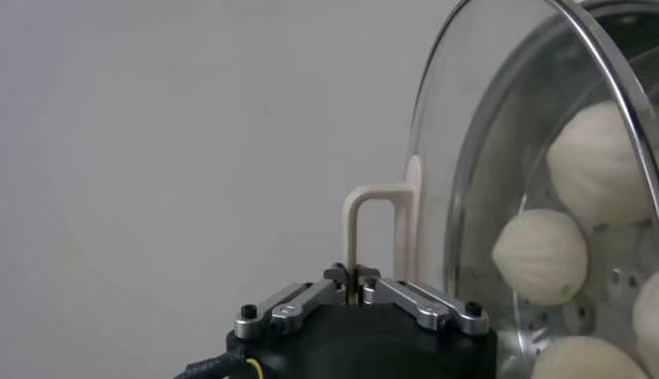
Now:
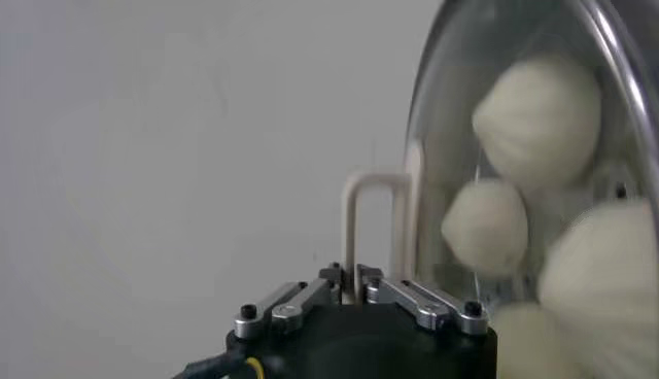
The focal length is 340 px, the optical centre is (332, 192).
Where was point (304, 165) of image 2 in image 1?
[341, 182]
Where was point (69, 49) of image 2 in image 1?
[125, 52]
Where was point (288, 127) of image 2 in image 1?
[329, 143]
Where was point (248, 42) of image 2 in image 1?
[298, 59]
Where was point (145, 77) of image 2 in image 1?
[195, 84]
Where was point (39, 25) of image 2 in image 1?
[100, 27]
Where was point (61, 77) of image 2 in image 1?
[113, 78]
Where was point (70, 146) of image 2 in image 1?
[114, 144]
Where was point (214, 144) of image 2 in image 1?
[255, 154]
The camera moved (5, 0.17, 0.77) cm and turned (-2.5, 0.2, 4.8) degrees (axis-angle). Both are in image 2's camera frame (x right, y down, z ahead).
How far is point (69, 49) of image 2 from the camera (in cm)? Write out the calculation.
Match in image 1: (125, 52)
Lens distortion: small
With the camera's turn undone = (125, 52) rotated by (2.5, -0.2, -4.8) degrees = (108, 52)
Shift in x = 108 - 69 = 39 px
Pixels from centre = 108 - 332 = -224 px
Depth = (focal length * move right - pixels from centre * move ahead) / shift = (340 * 5 - (-224) * 0.77) / 39 = (1700 - (-172.48)) / 39 = 1872.48 / 39 = 48.0 cm
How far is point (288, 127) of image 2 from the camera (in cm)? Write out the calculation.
Match in image 1: (329, 143)
Lens distortion: small
With the camera's turn undone = (329, 143) rotated by (2.5, -0.2, -4.8) degrees = (323, 128)
Shift in x = 323 - 288 = 35 px
Pixels from centre = 323 - 332 = -9 px
Depth = (focal length * move right - pixels from centre * move ahead) / shift = (340 * 5 - (-9) * 0.77) / 35 = (1700 - (-6.93)) / 35 = 1706.93 / 35 = 48.8 cm
